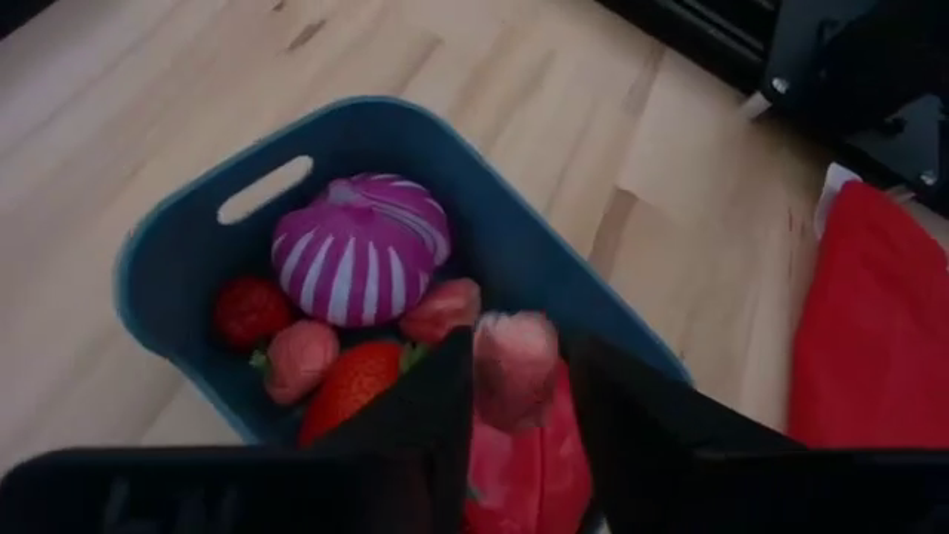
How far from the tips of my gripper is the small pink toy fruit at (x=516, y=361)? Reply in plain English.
Distance from the claw tips to the small pink toy fruit at (x=516, y=361) is estimated at 9mm.

